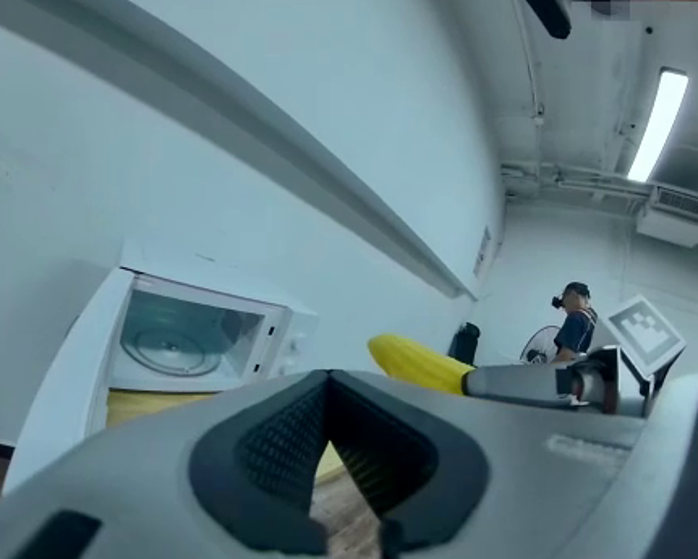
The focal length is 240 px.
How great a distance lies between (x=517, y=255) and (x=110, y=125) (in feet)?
13.556

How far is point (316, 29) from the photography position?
0.576 metres

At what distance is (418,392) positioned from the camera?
92 mm

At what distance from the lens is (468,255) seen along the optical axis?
2.331 metres

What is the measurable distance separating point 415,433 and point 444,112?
5.851 ft

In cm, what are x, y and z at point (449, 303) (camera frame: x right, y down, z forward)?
(114.9, 28.7, 273.9)

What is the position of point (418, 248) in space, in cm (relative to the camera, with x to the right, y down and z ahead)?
(49.2, -21.2, 169.2)

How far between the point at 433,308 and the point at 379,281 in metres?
1.111

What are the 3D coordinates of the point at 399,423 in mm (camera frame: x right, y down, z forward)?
(17, 47, 75)

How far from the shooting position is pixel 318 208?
3.352ft

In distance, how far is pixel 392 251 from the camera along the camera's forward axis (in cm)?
155.7

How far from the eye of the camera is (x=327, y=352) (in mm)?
1347

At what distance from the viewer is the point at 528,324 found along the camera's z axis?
114.59 inches

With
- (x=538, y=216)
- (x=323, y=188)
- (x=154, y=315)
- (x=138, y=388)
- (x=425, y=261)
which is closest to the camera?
(x=138, y=388)

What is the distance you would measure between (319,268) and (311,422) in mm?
1046

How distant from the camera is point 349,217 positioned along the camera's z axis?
3.868 ft

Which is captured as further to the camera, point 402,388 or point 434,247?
point 434,247

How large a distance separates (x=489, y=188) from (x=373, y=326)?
2.103m

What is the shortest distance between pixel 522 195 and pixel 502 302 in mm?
1605

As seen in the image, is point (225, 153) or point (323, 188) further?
point (323, 188)

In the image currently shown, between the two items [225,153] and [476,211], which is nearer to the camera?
[225,153]

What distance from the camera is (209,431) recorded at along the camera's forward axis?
0.199 feet

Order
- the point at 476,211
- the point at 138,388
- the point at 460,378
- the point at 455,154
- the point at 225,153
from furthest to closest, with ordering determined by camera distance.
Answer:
the point at 476,211, the point at 455,154, the point at 225,153, the point at 138,388, the point at 460,378
